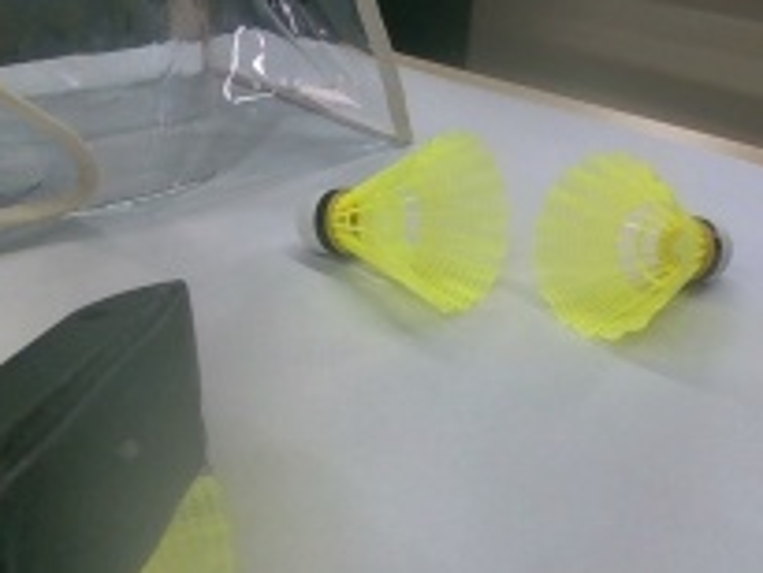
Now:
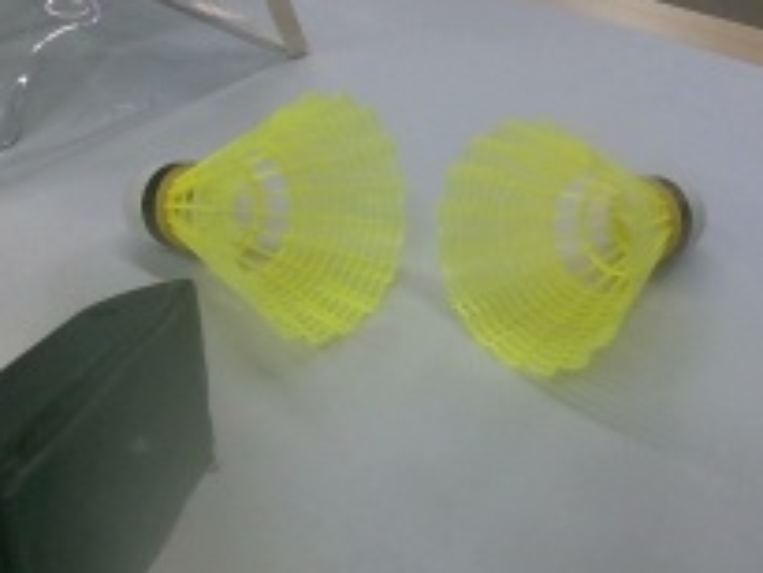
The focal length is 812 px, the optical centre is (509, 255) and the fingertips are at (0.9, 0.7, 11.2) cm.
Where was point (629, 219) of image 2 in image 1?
[675, 248]
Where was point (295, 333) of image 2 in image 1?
[429, 305]
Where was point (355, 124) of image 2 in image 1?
[478, 162]
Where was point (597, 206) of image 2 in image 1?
[650, 236]
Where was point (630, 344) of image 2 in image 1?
[676, 330]
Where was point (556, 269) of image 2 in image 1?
[618, 279]
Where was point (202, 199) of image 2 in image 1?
[361, 212]
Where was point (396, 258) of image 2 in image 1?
[498, 267]
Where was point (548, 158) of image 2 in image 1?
[619, 188]
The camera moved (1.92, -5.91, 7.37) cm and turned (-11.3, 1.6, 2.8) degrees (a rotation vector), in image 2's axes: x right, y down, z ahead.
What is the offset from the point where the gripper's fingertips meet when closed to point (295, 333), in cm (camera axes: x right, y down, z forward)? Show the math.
Match in image 1: (429, 305)
Lens distortion: small
Corrected for the turn = (429, 305) rotated by (11.3, -1.6, -2.8) degrees = (404, 149)
Disparity in y = 149 - 333 = -184 px
Pixels from centre = 149 - 255 = -106 px
Depth = (focal length · move down - pixels from centre · move ahead) / disparity = (812 · (-5.91) - (-106) · 7.37) / (-184) = (-4798.92 - (-781.22)) / (-184) = -4017.7 / (-184) = 21.8 cm
Right of the camera = (x - centre x) · depth / focal length = (295 - 509) · 21.8 / 812 = -5.7 cm
Down from the camera = (y - centre y) · depth / focal length = (333 - 255) · 21.8 / 812 = 2.1 cm
Offset = (right, down, depth) - fingertips = (-5.7, 2.1, 21.8) - (0.9, 0.7, 11.2) = (-6.6, 1.4, 10.6) cm
Between the fingers? no
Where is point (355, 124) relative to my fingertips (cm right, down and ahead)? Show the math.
Match in image 1: (478, 162)
Lens distortion: small
Corrected for the turn = (478, 162) rotated by (11.3, -1.6, -2.8) degrees = (445, -4)
Disparity in y = -4 - 124 = -128 px
Pixels from centre = -4 - 255 = -259 px
Depth = (focal length · move down - pixels from centre · move ahead) / disparity = (812 · (-5.91) - (-259) · 7.37) / (-128) = (-4798.92 - (-1908.83)) / (-128) = -2890.09 / (-128) = 22.6 cm
Right of the camera = (x - centre x) · depth / focal length = (355 - 509) · 22.6 / 812 = -4.3 cm
Down from the camera = (y - centre y) · depth / focal length = (124 - 255) · 22.6 / 812 = -3.6 cm
Offset = (right, down, depth) - fingertips = (-4.3, -3.6, 22.6) - (0.9, 0.7, 11.2) = (-5.2, -4.3, 11.4) cm
Between the fingers? no
